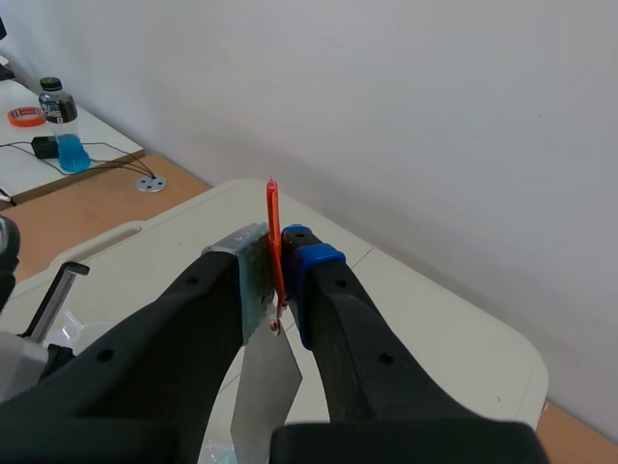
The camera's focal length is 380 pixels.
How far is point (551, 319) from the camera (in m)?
0.603
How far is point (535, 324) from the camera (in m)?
0.625
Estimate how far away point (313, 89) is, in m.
0.671
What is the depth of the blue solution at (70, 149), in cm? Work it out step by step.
Real size ≈ 9.2 cm
Edge pixels: (65, 134), (78, 171)
Apparent size = √((78 − 65)² + (171 − 134)²) = 39 px
Distance from the camera = focal length × real size / apparent size = 380 × 9.2 / 39 = 89.6 cm
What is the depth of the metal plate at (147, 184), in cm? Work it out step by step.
Real size ≈ 7.6 cm
Edge pixels: (135, 183), (166, 183)
Apparent size = 166 − 135 = 31 px
Distance from the camera = focal length × real size / apparent size = 380 × 7.6 / 31 = 93.2 cm
